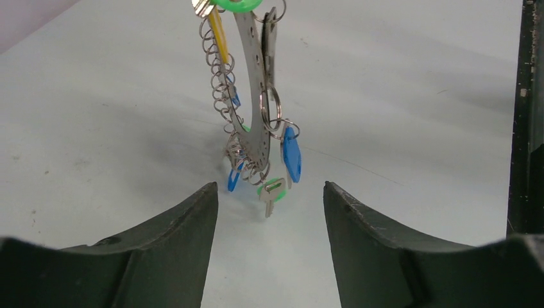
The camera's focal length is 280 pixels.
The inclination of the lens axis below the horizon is 58 deg.
